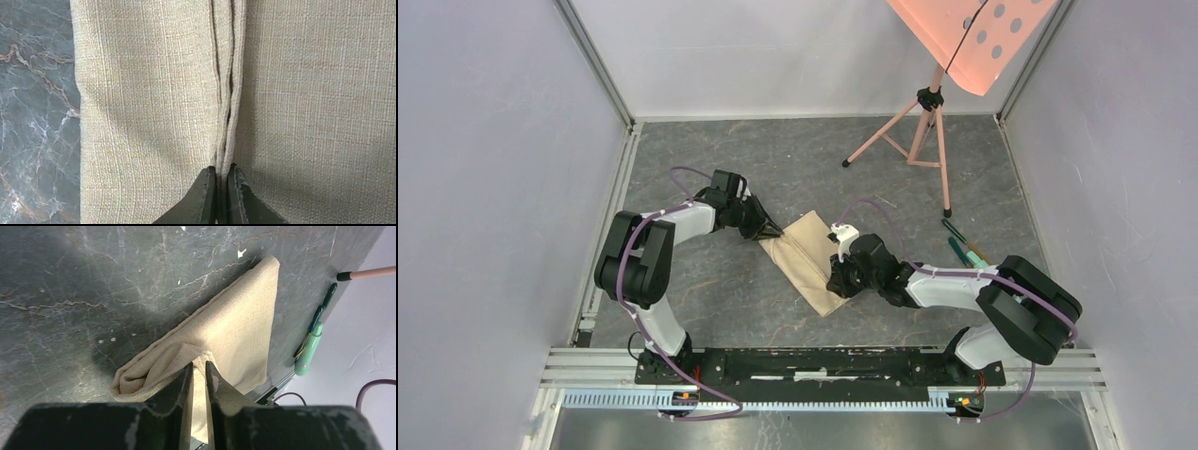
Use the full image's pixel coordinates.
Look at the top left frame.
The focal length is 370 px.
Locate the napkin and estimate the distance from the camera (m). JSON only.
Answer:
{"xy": [380, 55], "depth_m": 0.122}

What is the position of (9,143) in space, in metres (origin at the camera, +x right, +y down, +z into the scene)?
(-0.101, 0.017, 0.207)

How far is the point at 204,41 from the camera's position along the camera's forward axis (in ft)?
0.478

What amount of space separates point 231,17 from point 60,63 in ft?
0.309

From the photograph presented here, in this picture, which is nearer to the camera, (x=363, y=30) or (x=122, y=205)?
(x=363, y=30)

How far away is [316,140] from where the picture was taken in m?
0.131

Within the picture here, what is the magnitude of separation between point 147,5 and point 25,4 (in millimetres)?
78

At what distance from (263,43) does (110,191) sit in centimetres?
8.9

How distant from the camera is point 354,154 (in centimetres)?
12.6

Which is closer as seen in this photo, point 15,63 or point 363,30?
point 363,30

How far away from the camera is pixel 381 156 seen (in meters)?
0.122

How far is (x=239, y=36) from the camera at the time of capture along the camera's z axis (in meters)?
0.139

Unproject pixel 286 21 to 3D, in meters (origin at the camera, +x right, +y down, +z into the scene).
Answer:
(0.032, -0.032, 0.135)

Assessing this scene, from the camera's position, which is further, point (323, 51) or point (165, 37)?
point (165, 37)

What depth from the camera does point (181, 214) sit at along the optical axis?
95 millimetres

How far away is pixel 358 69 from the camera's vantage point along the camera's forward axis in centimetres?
12.5

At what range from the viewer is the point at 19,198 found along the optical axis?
206 millimetres

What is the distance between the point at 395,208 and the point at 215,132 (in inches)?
2.75
